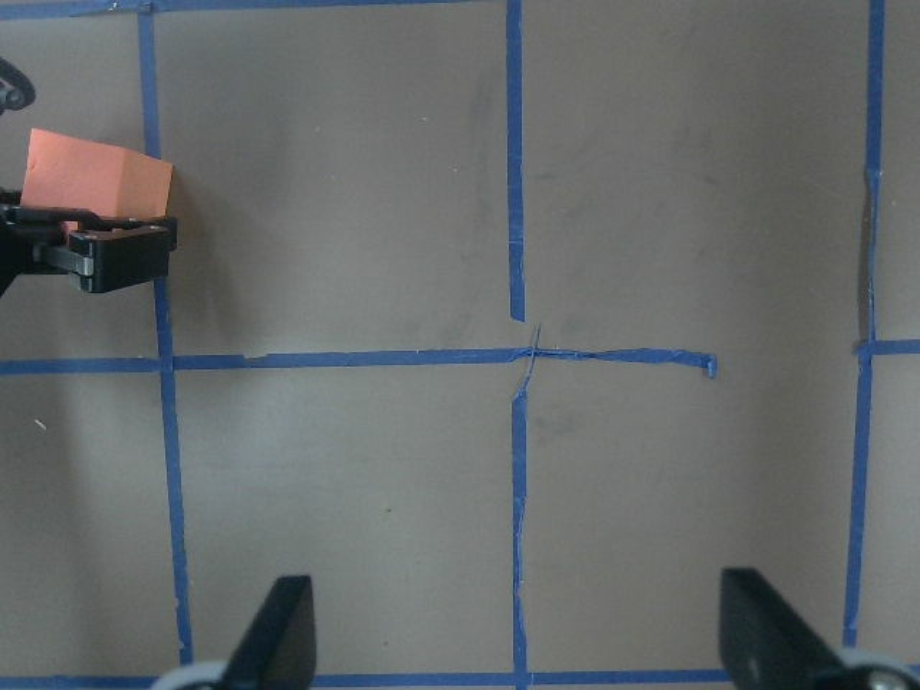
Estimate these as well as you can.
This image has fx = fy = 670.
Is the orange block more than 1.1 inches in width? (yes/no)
yes

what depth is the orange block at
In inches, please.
about 15 inches

